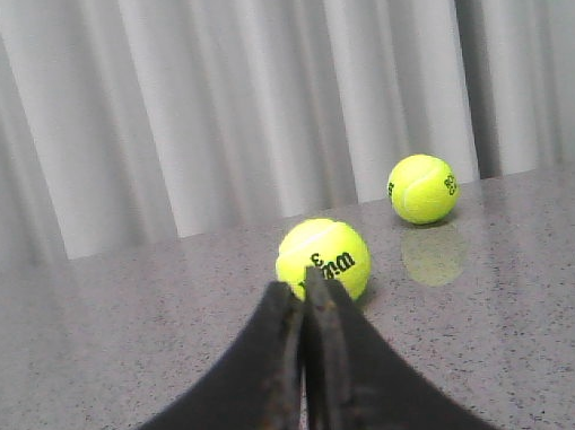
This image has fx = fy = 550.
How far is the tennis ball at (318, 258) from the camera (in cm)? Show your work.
Real size ≈ 6.6 cm
Opposite edges: (277, 259), (369, 257)
Size in the image = √((369 - 277)² + (259 - 257)²) = 92 px
Depth = focal length · real size / size in the image = 550 · 6.6 / 92 = 39.5 cm
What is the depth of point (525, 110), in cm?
65.3
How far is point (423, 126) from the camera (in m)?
0.675
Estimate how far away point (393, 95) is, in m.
0.670
